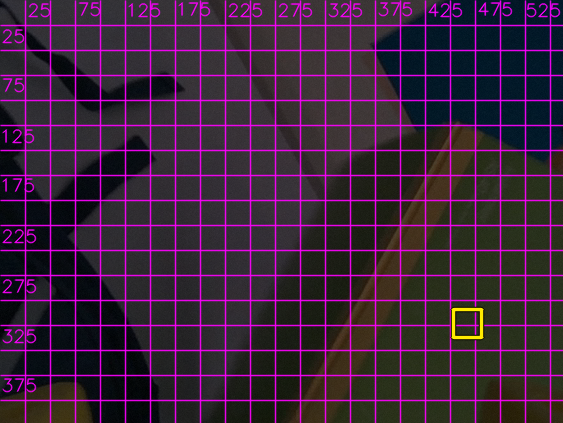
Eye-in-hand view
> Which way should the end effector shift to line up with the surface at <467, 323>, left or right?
Should be right.
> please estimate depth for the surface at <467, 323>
It's 20.7 centimeters away.
